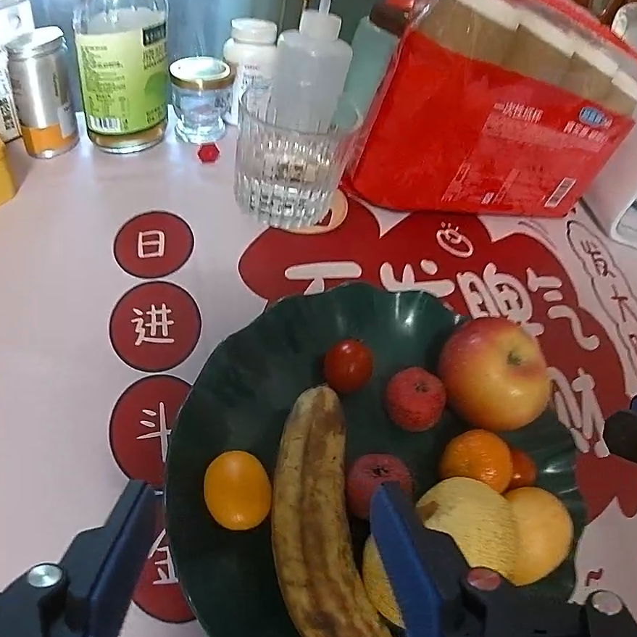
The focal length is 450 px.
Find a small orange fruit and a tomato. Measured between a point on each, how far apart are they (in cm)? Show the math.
Small orange fruit: pixel (238, 490), depth ≈ 18.9 cm
Tomato: pixel (348, 364), depth ≈ 23.5 cm
Gap across the image ≈ 8.0 cm
Depth gap = 23.5 - 18.9 = 4.6 cm
Straight-line distance = sqrt(gap across the image^2 + depth gap^2) = sqrt(8.0^2 + 4.6^2) = 9.2 cm
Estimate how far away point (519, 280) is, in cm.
32.5
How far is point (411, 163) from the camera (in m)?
0.289
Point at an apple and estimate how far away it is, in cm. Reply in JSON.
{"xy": [495, 373], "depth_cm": 20.5}
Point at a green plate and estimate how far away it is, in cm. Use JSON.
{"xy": [232, 395], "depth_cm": 22.4}
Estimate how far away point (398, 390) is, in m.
0.227
